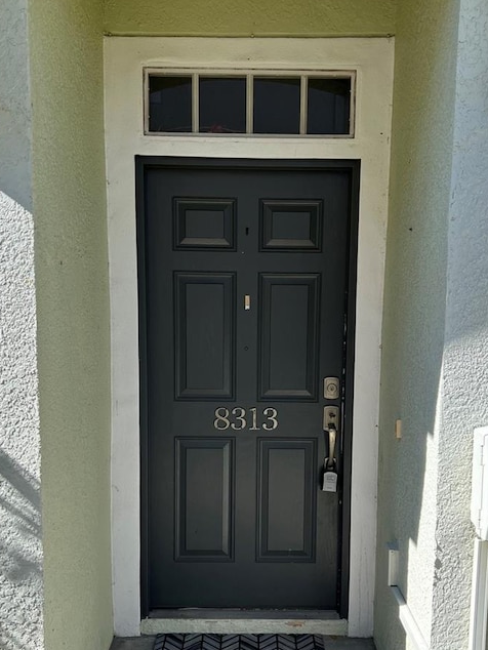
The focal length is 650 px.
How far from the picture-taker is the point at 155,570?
3378 mm

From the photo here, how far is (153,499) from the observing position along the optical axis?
337cm

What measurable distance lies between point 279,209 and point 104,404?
1309 mm

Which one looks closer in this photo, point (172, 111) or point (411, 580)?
point (411, 580)

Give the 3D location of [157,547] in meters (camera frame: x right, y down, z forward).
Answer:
(-0.46, 1.18, 3.38)

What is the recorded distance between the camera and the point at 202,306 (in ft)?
11.0

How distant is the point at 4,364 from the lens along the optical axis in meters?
2.30

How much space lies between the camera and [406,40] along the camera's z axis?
2.95 m

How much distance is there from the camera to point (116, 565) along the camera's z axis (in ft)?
10.8

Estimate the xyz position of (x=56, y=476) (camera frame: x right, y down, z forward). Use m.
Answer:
(-0.72, 0.58, 2.48)

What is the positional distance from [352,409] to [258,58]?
1775mm

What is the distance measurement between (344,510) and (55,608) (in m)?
1.52

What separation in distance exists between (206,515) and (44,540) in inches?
46.9

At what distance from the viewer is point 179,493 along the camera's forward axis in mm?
3370

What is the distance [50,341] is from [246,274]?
3.90 ft

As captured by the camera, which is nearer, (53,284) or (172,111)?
(53,284)

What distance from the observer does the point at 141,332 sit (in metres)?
3.30

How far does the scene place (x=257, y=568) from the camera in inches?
133

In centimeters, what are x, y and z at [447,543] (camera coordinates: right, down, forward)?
(75, 81, 232)

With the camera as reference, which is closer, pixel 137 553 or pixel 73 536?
pixel 73 536

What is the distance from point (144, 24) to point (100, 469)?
214 centimetres
